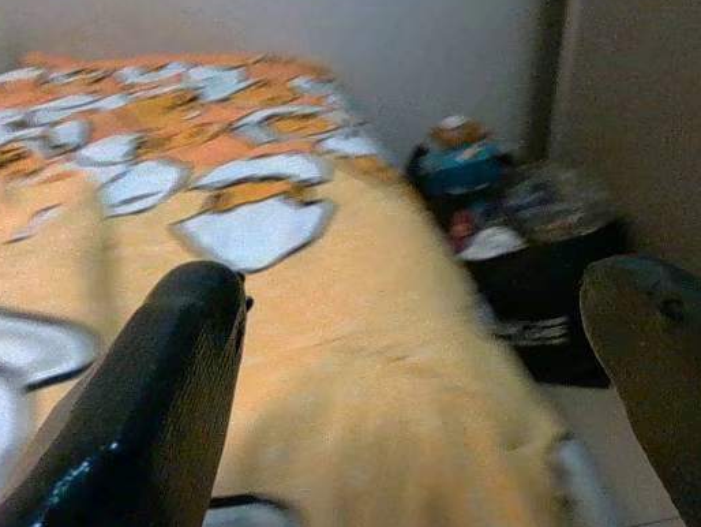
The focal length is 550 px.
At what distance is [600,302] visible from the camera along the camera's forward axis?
96 millimetres

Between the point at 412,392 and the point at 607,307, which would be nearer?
the point at 607,307

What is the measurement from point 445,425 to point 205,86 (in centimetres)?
83.1

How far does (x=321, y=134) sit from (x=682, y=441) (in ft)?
2.22

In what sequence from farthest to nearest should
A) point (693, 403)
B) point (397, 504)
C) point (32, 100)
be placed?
1. point (32, 100)
2. point (397, 504)
3. point (693, 403)

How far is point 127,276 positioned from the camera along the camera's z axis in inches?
16.14

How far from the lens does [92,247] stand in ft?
1.41

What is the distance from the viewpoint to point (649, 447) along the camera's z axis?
85 millimetres

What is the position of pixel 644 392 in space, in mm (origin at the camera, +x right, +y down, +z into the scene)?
(46, 20, 85)

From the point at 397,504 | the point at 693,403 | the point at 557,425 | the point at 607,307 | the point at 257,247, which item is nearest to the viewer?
the point at 693,403

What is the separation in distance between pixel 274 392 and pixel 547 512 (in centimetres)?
17.0

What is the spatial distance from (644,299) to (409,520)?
0.823ft

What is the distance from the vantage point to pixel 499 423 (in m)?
0.32

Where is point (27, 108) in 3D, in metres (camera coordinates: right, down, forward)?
(-0.538, -0.259, 0.938)

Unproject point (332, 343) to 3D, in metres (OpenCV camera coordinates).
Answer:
(-0.011, 0.048, 0.338)

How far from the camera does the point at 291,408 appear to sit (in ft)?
1.00

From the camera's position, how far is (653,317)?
0.261ft

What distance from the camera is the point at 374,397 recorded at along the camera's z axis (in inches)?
12.27

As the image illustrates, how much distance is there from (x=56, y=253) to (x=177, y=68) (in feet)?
2.87

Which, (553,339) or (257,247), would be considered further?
(553,339)

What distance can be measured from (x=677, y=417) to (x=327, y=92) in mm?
959

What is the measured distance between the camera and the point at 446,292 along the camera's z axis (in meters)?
0.40
